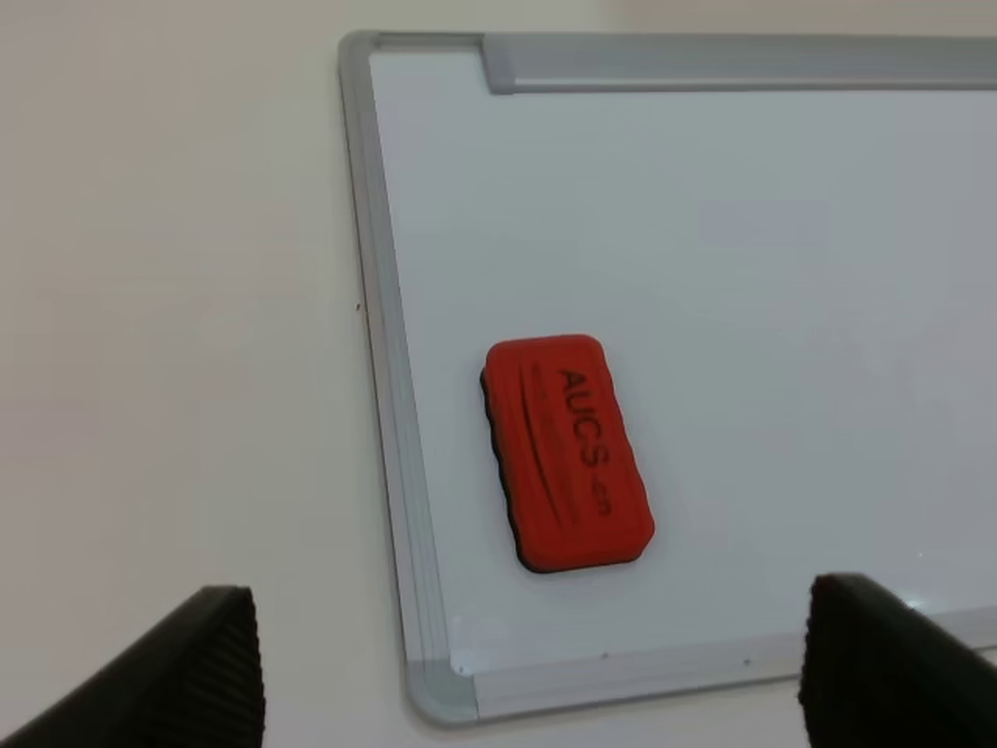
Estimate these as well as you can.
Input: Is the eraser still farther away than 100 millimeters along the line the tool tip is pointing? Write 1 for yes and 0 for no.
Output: 1
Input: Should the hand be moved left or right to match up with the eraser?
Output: right
